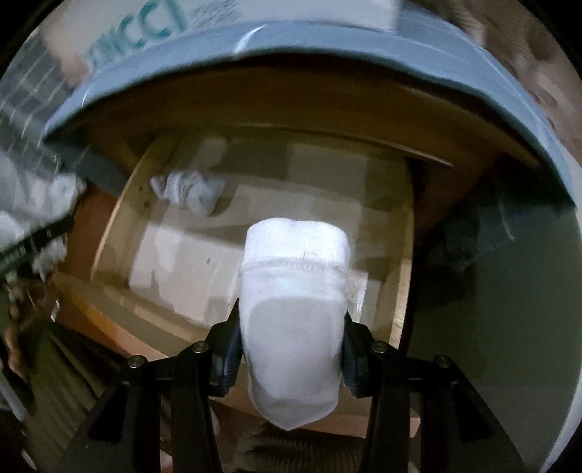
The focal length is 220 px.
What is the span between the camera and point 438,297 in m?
0.284

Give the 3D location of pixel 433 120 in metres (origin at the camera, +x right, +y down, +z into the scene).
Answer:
(0.088, -0.078, 0.101)

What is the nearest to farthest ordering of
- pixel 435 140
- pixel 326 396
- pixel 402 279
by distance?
pixel 326 396
pixel 435 140
pixel 402 279

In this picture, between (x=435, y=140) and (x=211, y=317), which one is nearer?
(x=435, y=140)

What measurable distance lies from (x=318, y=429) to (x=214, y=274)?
0.212 meters

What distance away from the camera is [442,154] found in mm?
126

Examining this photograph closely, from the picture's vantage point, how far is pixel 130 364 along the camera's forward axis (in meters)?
0.063

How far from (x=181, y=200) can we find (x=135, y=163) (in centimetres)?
10.9

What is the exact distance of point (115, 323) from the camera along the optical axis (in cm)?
12.8

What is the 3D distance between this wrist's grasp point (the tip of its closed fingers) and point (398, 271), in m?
0.112

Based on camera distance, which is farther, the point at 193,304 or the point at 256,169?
the point at 256,169

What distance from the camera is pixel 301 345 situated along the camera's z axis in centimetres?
8.7

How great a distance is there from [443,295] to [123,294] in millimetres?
436

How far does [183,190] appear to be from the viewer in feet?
0.867

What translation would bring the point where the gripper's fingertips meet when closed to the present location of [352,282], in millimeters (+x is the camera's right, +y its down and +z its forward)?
(70, 4, 117)

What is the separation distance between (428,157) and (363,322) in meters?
0.179

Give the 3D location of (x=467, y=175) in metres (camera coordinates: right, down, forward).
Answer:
(0.140, -0.057, 0.129)

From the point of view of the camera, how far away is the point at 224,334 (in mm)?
90

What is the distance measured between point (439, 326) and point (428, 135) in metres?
0.273

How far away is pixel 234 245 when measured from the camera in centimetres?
27.4

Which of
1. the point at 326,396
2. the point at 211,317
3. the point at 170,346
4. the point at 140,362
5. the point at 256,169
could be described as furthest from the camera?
the point at 256,169

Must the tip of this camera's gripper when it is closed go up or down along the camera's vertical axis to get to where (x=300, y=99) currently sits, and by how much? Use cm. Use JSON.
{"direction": "up", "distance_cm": 13.0}

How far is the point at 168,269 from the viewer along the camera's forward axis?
0.893 ft

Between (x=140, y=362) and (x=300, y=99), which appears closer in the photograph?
(x=140, y=362)

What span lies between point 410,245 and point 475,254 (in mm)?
66

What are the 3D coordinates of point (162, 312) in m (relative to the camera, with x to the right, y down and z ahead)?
(-0.148, 0.076, 0.222)

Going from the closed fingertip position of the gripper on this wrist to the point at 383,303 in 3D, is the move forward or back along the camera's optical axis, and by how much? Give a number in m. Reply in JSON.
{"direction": "forward", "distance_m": 0.082}
